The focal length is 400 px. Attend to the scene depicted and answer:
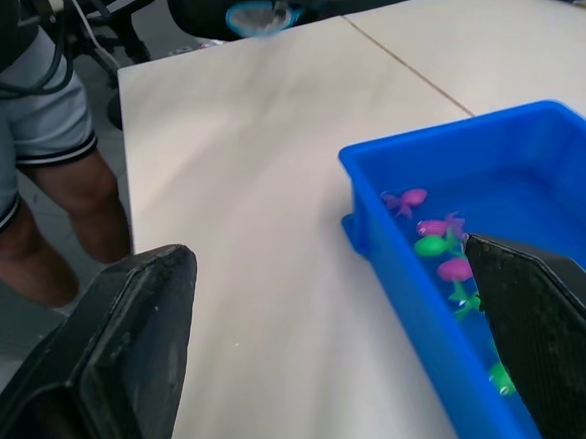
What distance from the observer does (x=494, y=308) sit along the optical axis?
0.086 metres

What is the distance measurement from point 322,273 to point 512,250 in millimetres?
256

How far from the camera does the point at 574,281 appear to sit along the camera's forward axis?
65 mm

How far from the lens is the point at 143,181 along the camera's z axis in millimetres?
444

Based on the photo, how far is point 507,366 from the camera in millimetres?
80

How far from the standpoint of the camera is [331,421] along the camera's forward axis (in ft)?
0.809

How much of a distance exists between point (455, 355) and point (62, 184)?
0.816 m

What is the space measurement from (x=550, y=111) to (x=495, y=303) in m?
0.313

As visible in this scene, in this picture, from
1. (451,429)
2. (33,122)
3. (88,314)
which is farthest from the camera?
(33,122)

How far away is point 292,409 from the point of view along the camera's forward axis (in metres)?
0.255

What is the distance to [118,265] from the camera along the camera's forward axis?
3.04 inches

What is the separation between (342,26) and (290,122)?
0.314 m

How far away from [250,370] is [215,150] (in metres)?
0.275

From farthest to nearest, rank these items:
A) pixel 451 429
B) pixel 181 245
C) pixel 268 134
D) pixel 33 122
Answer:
pixel 33 122
pixel 268 134
pixel 451 429
pixel 181 245

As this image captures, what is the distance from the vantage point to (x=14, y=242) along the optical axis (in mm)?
747

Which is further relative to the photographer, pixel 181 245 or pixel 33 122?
pixel 33 122

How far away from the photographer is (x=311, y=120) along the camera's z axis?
491mm

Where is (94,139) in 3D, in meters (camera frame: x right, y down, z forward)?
(-0.401, -0.161, 0.803)

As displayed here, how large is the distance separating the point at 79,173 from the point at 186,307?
0.820m

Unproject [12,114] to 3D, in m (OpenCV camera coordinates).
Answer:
(-0.453, -0.170, 0.643)

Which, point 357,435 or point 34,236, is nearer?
point 357,435

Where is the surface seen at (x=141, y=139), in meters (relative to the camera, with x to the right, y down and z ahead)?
(-0.191, -0.101, 0.504)
